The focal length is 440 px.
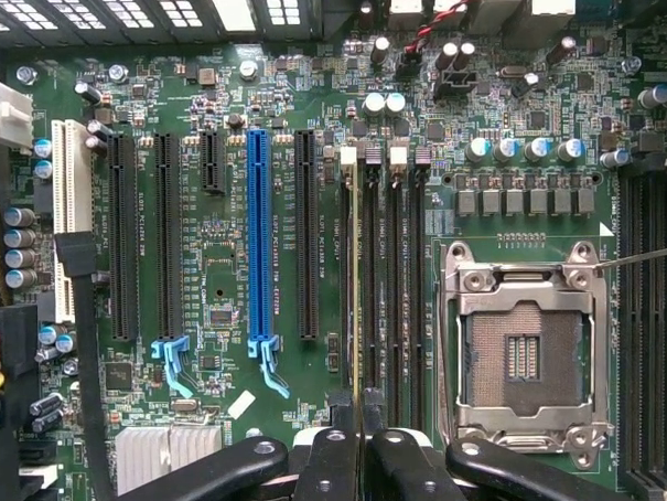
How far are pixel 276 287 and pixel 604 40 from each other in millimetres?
184

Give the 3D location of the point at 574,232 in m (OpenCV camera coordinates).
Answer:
(0.108, -0.008, 0.194)

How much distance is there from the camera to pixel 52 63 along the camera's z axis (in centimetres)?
19.4

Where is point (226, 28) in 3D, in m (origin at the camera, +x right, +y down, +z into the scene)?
(-0.045, -0.094, 0.184)

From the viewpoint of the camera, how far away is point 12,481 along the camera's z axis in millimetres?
168

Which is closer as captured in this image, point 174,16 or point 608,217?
point 174,16

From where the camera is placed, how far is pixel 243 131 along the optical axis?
0.195 metres

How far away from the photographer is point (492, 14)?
0.179m

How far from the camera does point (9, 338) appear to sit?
0.175 metres

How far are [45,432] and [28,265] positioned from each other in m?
0.077

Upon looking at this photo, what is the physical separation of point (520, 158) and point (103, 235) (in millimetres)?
191

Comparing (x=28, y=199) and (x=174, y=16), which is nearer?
(x=174, y=16)

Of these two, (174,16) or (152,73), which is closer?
(174,16)

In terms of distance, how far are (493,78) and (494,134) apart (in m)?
0.025

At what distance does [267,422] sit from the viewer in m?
0.194

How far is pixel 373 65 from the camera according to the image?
195 millimetres

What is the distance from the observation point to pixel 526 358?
7.55 inches

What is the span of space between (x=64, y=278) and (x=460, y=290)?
0.555 feet

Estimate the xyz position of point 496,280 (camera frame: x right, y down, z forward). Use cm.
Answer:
(7.2, 1.3, 19.2)

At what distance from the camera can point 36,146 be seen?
0.187 metres

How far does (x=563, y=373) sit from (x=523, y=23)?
14.9cm
